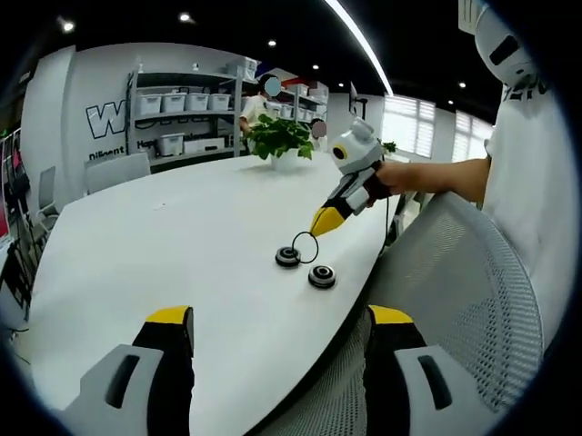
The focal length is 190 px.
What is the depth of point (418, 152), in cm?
434.8
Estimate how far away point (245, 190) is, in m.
0.67
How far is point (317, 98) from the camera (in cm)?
390.4
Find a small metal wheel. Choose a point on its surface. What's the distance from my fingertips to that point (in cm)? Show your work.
Where the fingertips would meet: at (291, 311), depth ≈ 11.6 cm
Small metal wheel: at (322, 276), depth ≈ 27.7 cm
Forward = object depth − fingertip depth = 27.7 − 11.6 = 16.1 cm
Right of the fingertips ≈ 5.1 cm
Down from the fingertips ≈ 2.4 cm
Straight-line distance = √(forward² + right² + down²) = √(16.1² + 5.1² + 2.4²) = 17.1 cm
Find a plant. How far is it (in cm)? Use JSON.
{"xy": [275, 136], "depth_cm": 88.4}
